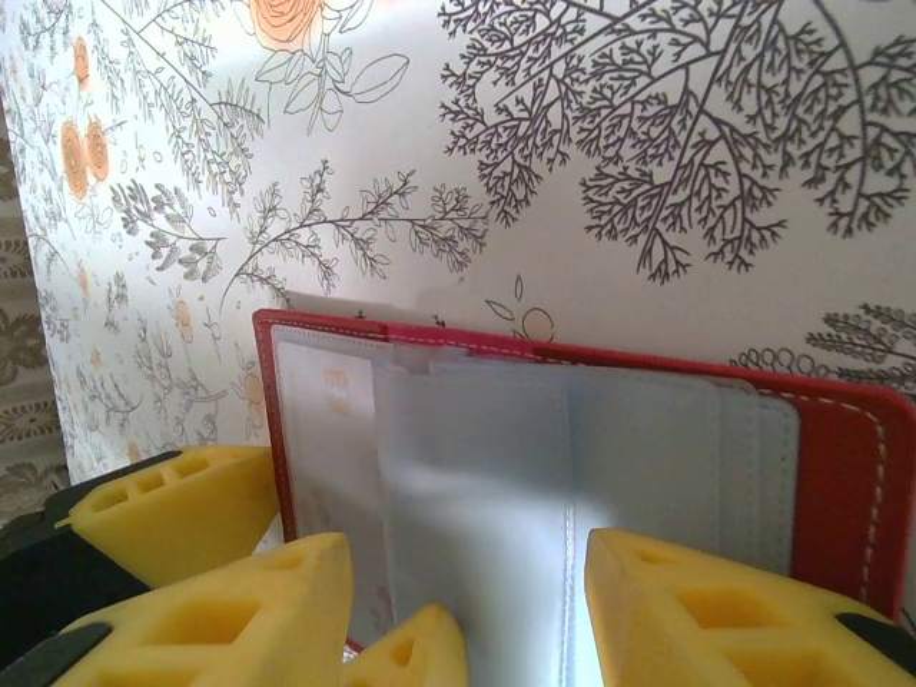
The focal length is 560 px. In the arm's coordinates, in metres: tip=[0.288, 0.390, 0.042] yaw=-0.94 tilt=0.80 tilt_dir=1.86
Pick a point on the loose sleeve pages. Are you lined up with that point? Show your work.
Loose sleeve pages: pixel (487, 474)
Going straight down, the gripper lands at: (535, 516)
Gap right in the image ≈ -0.011 m
Gap up in the image ≈ 0.005 m
Image right, in the arm's axes = (cos(yaw), sin(yaw)) = (cos(-0.94), sin(-0.94)) = (0.590, -0.808)
Image up, in the arm's axes = (-sin(yaw), cos(yaw)) = (0.808, 0.590)
Move = gap right × image right + gap up × image up = -0.011 × (0.590, -0.808) + 0.005 × (0.808, 0.590) = (-0.002, 0.012) m
New position = tip + move = (0.288, 0.390) + (-0.002, 0.012) = (0.286, 0.402) m
Length of the move = √((-0.002)² + 0.012²) = 0.012 m
Lined up (within 0.02 m)? 0.012 < 0.02, so yes
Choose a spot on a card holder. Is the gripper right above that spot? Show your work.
Card holder: pixel (845, 445)
Going straight down, the gripper lands at: (535, 516)
Gap right in the image ≈ 0.047 m
Gap up in the image ≈ 0.023 m
Image right, in the arm's axes = (cos(yaw), sin(yaw)) = (cos(-0.94), sin(-0.94)) = (0.590, -0.808)
Image up, in the arm's axes = (-sin(yaw), cos(yaw)) = (0.808, 0.590)
Move = gap right × image right + gap up × image up = 0.047 × (0.590, -0.808) + 0.023 × (0.808, 0.590) = (0.046, -0.024) m
New position = tip + move = (0.288, 0.390) + (0.046, -0.024) = (0.334, 0.366) m
Length of the move = √(0.046² + (-0.024)²) = 0.052 m
Lined up (within 0.02 m)? 0.052 ≥ 0.02, so no
